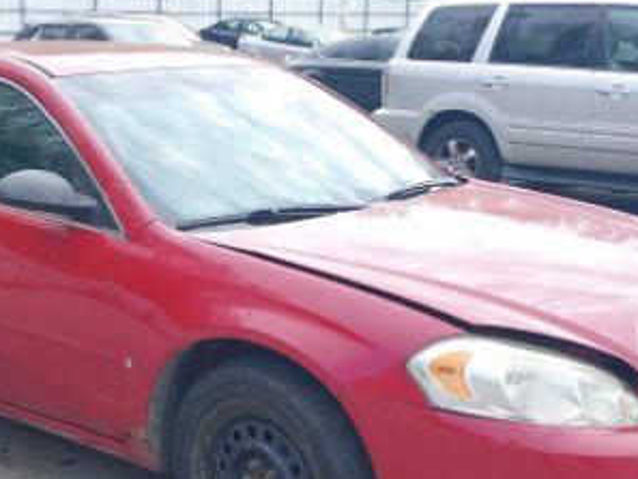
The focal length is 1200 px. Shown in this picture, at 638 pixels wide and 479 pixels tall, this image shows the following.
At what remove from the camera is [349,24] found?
41258 mm

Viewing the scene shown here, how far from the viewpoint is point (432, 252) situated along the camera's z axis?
3.79 metres

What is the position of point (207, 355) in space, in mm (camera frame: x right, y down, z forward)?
(-350, 364, 3751)

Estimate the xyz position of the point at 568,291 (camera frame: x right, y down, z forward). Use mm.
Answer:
(723, 153, 3567)

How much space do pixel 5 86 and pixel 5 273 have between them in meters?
0.72

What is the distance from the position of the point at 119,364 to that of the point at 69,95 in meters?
1.02

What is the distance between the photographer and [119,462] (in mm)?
4706

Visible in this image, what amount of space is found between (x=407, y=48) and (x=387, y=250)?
7.57 metres

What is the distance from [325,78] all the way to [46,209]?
37.8 feet

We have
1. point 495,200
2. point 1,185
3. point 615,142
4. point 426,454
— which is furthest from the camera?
point 615,142

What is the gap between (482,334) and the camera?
10.7 feet

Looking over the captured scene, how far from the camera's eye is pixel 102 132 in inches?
163

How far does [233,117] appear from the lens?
4561 mm

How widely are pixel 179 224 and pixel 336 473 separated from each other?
1.02 meters

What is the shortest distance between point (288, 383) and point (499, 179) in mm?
7395

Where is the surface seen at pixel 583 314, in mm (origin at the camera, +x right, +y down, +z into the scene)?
(733, 212, 3407)

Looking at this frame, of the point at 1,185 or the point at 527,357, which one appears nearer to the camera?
the point at 527,357

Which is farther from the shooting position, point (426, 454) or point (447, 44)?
point (447, 44)

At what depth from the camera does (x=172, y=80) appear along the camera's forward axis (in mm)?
4627

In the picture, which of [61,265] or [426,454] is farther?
[61,265]

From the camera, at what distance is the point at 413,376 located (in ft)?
10.6

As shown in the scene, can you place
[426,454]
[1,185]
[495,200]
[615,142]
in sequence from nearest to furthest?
[426,454] → [1,185] → [495,200] → [615,142]

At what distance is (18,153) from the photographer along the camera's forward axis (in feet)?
14.2
